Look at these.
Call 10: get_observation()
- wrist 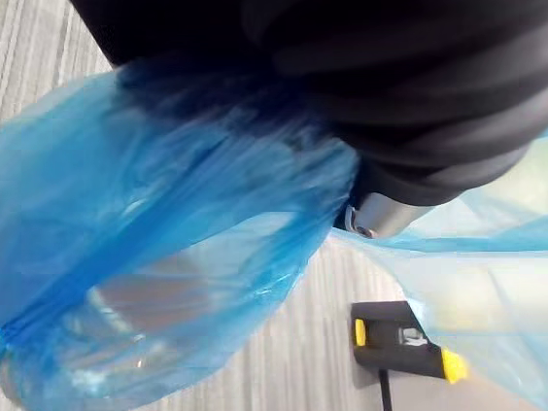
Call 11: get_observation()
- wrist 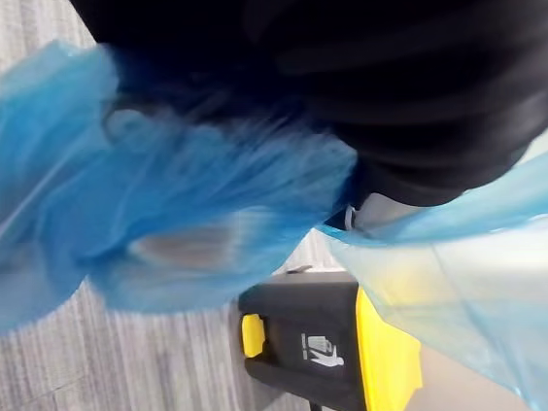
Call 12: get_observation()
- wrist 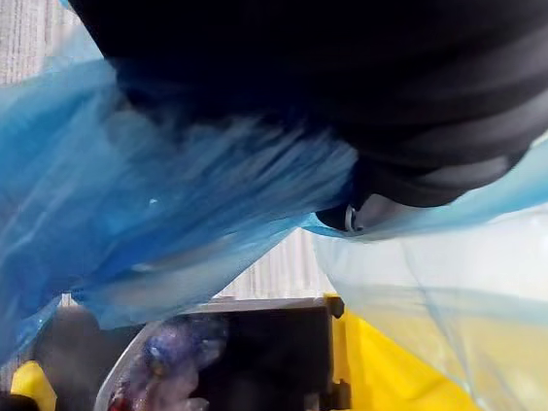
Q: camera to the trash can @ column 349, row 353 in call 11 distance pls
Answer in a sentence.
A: The depth is 65.6 centimetres.
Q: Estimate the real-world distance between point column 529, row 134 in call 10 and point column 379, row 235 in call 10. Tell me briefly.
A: Around 5.4 centimetres.
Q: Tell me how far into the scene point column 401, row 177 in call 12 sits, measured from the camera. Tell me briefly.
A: Approximately 6.5 centimetres.
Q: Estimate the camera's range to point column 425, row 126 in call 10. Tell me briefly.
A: Maybe 6.0 centimetres.
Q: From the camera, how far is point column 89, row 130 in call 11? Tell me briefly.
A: 6.8 centimetres.
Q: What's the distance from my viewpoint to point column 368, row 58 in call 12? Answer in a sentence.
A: It's roughly 4.8 centimetres from the lens.
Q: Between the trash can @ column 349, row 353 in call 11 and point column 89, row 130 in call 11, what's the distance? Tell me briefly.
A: Around 71.7 centimetres.
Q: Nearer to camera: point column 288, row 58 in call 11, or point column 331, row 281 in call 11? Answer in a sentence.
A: That's point column 288, row 58 in call 11.
